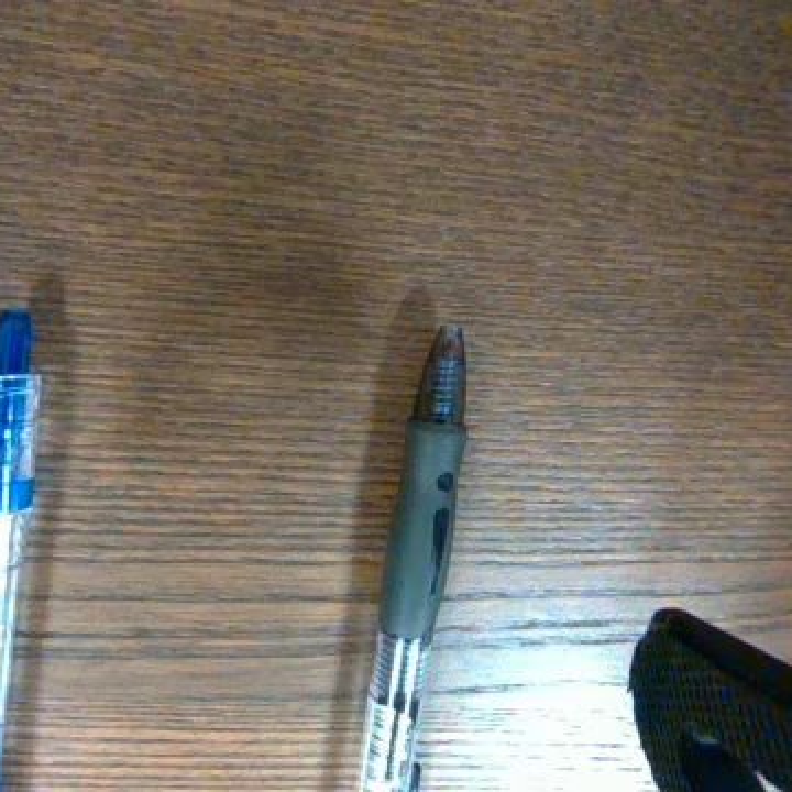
Measured against the claw, the grey pen lies right.
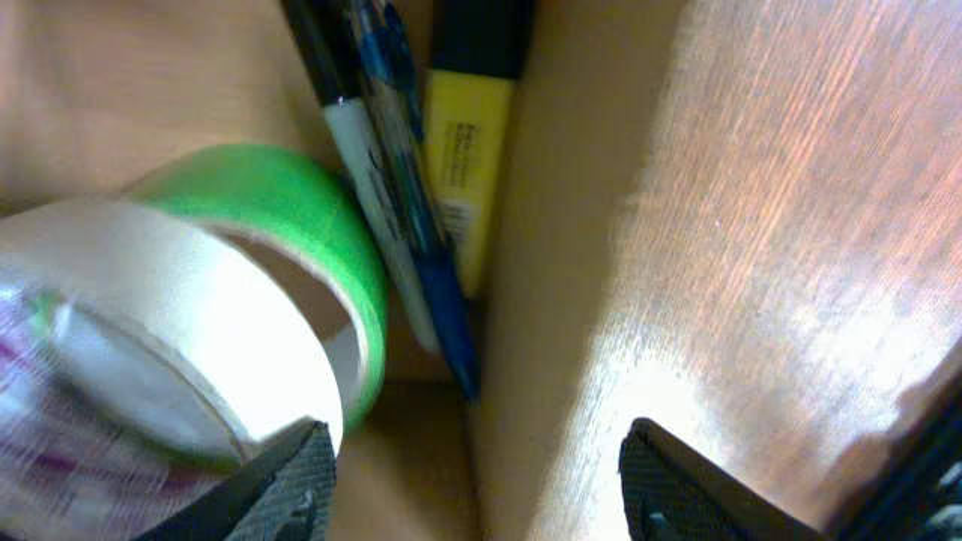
Measured against the claw, the pen at column 325, row 45 lies left.
